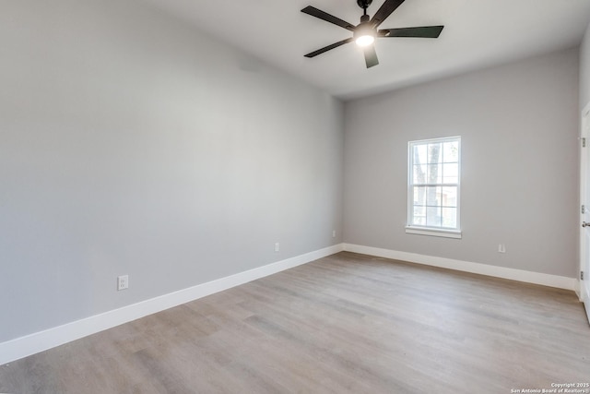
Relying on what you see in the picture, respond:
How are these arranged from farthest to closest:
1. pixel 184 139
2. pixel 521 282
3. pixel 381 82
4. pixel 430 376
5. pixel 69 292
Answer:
1. pixel 381 82
2. pixel 521 282
3. pixel 184 139
4. pixel 69 292
5. pixel 430 376

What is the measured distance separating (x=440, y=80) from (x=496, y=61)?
2.48 feet

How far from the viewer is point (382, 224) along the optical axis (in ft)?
16.5

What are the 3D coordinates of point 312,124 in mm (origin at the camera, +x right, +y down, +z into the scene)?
(308, -1246, 4805)

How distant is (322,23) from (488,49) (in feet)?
6.94

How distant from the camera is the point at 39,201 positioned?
2104 mm

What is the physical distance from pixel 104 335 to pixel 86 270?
556 millimetres

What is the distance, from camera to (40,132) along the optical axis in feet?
6.88

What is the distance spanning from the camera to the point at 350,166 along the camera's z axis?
5.45 m

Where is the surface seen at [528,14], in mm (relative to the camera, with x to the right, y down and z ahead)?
(2255, -1761, 2709)

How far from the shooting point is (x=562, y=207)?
348cm

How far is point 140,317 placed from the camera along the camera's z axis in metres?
2.63

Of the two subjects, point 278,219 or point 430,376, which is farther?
point 278,219

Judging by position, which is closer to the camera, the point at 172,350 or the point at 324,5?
the point at 172,350

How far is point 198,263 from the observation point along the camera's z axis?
3.14m

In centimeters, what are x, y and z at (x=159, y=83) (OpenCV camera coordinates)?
(-134, -112, 277)

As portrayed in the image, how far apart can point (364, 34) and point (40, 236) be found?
305 centimetres

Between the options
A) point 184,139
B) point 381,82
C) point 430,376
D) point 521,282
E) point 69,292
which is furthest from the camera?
point 381,82

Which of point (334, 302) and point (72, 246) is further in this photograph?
point (334, 302)

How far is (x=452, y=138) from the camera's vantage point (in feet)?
14.1

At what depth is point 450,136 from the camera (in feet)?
14.0

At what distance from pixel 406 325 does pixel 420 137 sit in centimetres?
314

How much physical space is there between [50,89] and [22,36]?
374 mm
